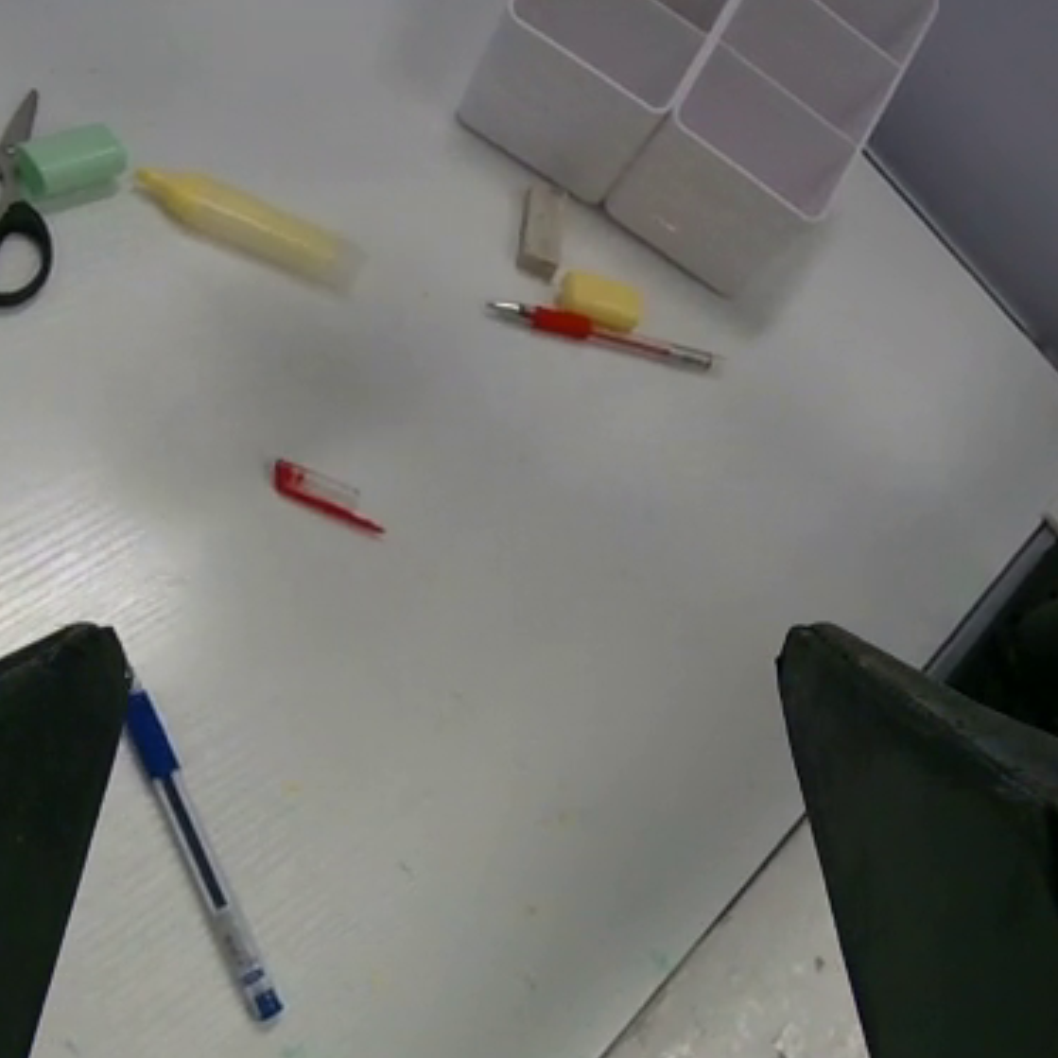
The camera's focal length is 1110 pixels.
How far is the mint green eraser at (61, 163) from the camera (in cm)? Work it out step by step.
Actual size ≈ 4.3 cm
Endpoints: (18, 174), (123, 148)
Apparent size = √((123 - 18)² + (174 - 148)²) = 108 px
Distance = focal length × actual size / apparent size = 1110 × 4.3 / 108 = 44.2 cm
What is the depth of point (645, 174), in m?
0.56
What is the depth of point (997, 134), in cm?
74.3
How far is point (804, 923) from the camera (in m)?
0.45
